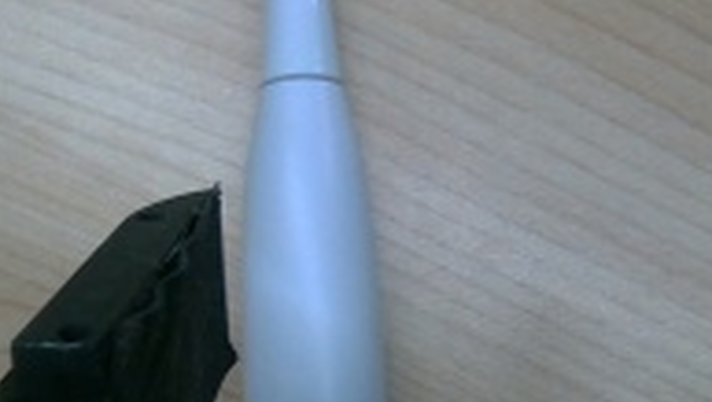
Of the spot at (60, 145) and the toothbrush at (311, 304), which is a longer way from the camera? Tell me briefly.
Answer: The spot at (60, 145), I'd say.
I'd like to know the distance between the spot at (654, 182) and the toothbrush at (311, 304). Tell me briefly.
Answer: Somewhere around 0.074 m.
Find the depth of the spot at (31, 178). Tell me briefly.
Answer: Close to 0.162 m.
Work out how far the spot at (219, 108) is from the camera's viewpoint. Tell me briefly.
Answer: The depth is 0.165 m.
